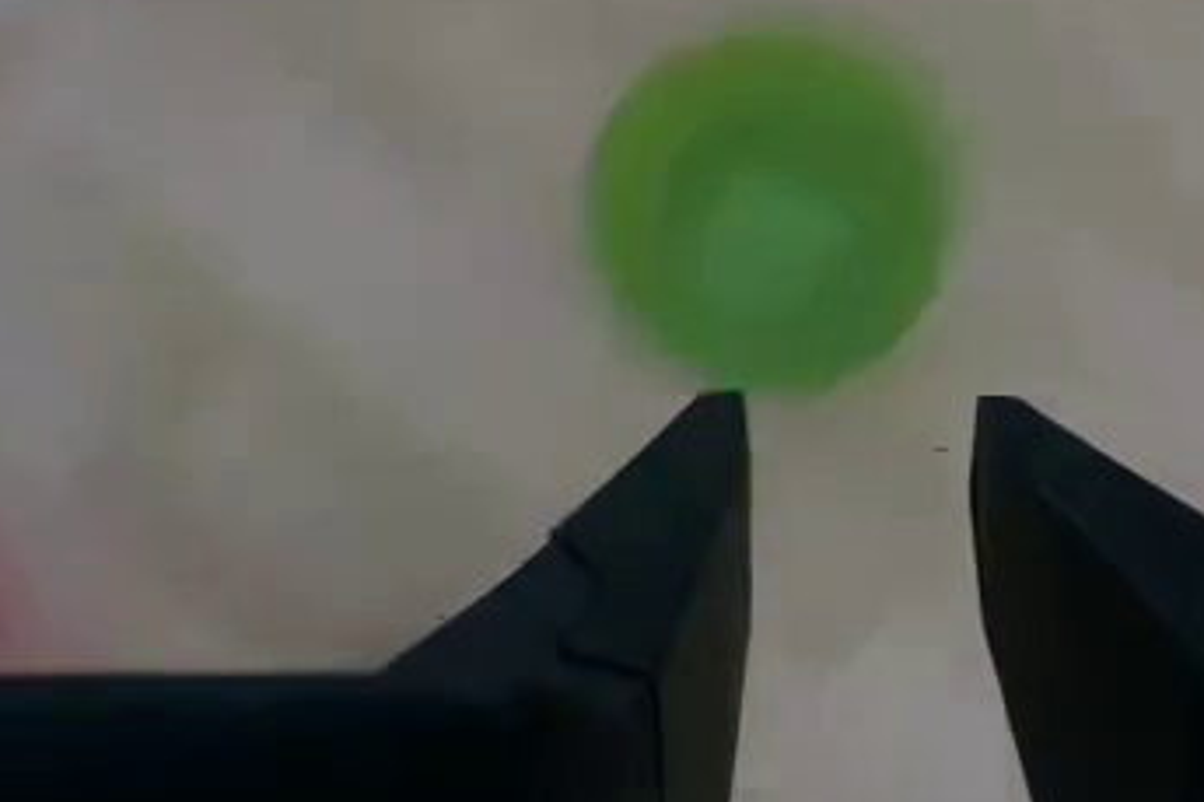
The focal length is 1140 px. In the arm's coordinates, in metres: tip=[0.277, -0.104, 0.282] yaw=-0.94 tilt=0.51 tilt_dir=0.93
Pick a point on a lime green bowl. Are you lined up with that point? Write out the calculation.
Lime green bowl: pixel (768, 204)
Going straight down, the gripper lands at: (902, 402)
Offset right in the picture ~ -0.047 m
Offset up in the picture ~ 0.070 m
Picture right, in the arm's axes = (cos(yaw), sin(yaw)) = (cos(-0.94), sin(-0.94)) = (0.590, -0.808)
Picture up, in the arm's axes = (-sin(yaw), cos(yaw)) = (0.808, 0.590)
Move = offset right * picture right + offset up * picture up = -0.047 * (0.590, -0.808) + 0.070 * (0.808, 0.590) = (0.029, 0.079) m
New position = tip + move = (0.277, -0.104) + (0.029, 0.079) = (0.306, -0.025) m
Length of the move = sqrt(0.029**2 + 0.079**2) = 0.084 m
Lined up (within 0.02 m)? 0.084 >= 0.02, so no
